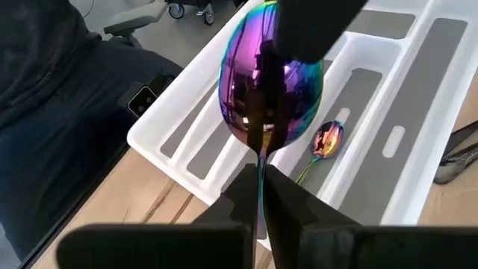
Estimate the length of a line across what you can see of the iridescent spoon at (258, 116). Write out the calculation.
Real span ≈ 3.5 cm
Edges: (219, 100), (301, 134)
Span in the image = √((301 - 219)² + (134 - 100)²) = 89 px
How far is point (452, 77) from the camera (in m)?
0.269
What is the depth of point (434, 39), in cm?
30.5
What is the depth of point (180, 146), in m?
0.316
